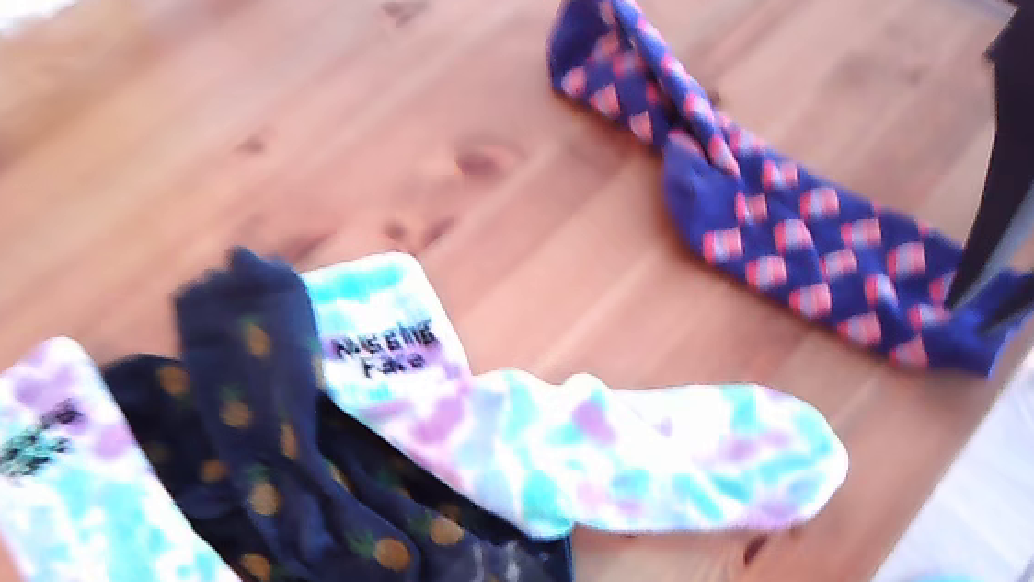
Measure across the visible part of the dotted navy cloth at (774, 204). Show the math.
Actual size ≈ 30.0 cm
Edge pixels: (551, 43), (992, 362)
Apparent size = √((992 - 551)² + (362 - 43)²) = 544 px
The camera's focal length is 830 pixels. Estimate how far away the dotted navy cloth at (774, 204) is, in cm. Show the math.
Depth = focal length · actual size / apparent size = 830 · 30.0 / 544 = 45.8 cm
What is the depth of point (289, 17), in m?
0.562
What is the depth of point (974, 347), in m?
0.383
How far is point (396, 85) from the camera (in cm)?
52.6
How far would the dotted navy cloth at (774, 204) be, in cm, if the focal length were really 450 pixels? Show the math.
Depth = focal length · actual size / apparent size = 450 · 30.0 / 544 = 24.8 cm
